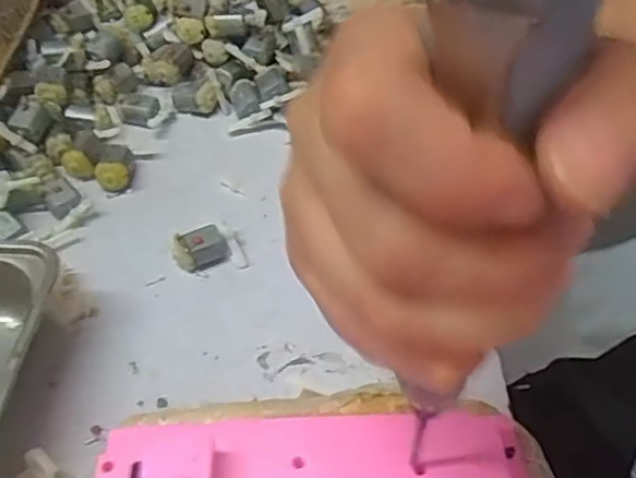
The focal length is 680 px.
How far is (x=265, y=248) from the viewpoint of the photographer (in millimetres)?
386

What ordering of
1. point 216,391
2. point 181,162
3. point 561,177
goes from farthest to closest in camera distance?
point 181,162, point 216,391, point 561,177

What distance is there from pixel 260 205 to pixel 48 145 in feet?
0.46

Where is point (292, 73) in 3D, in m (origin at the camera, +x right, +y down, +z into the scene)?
(-0.017, -0.111, 0.462)

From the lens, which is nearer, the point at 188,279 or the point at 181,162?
the point at 188,279

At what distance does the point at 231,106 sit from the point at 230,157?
1.93 inches

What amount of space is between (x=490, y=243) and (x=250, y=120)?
1.085ft

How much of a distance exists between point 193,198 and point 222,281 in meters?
0.07

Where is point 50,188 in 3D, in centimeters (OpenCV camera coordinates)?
(-15.6, -3.0, 39.4)

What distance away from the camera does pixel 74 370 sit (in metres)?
0.33

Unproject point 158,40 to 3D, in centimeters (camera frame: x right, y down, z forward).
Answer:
(-11.3, -14.0, 48.3)

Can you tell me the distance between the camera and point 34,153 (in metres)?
0.41

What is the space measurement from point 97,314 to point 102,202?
0.09 m

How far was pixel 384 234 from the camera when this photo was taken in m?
0.14

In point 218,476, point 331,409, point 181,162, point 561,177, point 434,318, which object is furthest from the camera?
point 181,162

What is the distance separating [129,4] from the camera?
0.49 metres

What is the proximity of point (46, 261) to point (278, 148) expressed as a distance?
0.17 metres

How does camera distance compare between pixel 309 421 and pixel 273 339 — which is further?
pixel 273 339

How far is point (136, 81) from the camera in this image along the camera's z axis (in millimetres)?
481

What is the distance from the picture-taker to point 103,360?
13.26 inches

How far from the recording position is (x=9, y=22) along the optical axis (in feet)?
1.45

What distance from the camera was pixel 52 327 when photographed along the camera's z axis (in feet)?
1.13

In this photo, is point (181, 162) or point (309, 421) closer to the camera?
point (309, 421)
